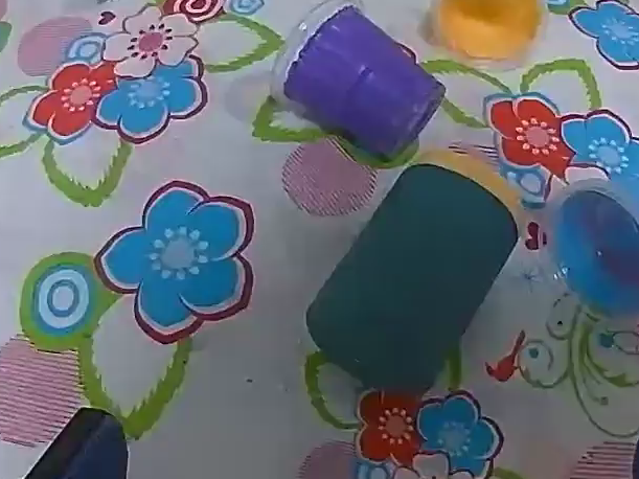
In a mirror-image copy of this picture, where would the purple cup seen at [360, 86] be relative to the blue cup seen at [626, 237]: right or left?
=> right
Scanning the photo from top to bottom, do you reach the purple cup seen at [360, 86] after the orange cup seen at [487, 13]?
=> yes
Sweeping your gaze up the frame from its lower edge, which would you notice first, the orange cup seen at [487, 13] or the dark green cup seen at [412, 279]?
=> the dark green cup
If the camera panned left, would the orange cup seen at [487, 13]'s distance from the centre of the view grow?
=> yes
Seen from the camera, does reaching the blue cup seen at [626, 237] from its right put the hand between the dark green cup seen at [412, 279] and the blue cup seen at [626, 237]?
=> no
